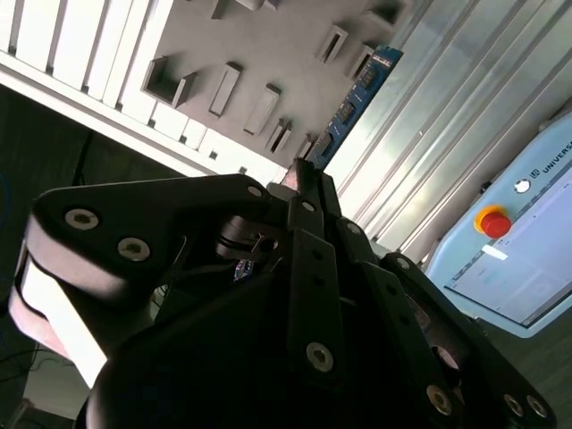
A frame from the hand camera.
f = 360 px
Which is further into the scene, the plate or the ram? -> the plate
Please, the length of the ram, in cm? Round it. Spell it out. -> six centimetres
